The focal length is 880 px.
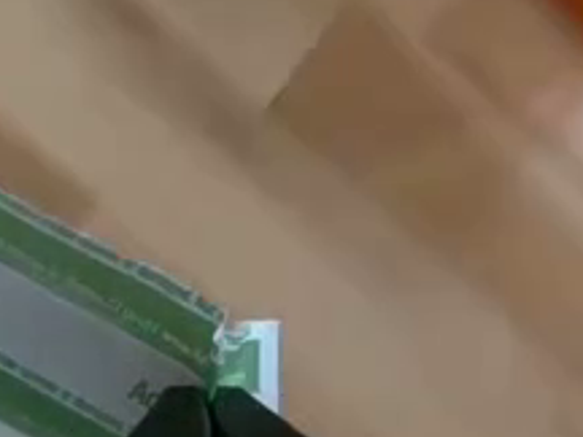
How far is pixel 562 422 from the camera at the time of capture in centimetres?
27.1

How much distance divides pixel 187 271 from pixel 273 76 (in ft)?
0.183

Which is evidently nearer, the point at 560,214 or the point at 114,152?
the point at 114,152

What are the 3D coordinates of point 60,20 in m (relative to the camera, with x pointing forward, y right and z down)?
(0.209, -0.056, -0.048)

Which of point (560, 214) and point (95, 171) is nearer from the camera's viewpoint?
point (95, 171)

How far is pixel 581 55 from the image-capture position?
0.268 meters

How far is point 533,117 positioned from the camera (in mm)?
265

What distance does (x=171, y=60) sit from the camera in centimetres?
22.1

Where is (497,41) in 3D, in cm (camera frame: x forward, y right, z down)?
(25.8, 5.5, -4.8)

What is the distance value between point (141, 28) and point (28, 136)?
1.56 inches

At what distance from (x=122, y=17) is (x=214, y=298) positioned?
74 mm

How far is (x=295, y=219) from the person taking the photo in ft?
0.775

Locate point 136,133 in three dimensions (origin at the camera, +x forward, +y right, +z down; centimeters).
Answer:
(21.8, -3.9, -2.1)

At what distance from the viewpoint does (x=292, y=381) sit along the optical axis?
234 millimetres

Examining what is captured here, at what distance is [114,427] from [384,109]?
147mm

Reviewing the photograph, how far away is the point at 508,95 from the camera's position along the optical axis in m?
0.261

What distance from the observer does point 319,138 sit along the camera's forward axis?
240mm

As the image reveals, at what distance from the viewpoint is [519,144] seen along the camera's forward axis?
26.7cm

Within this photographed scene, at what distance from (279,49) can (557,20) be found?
8.2 centimetres

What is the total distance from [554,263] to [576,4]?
0.072m
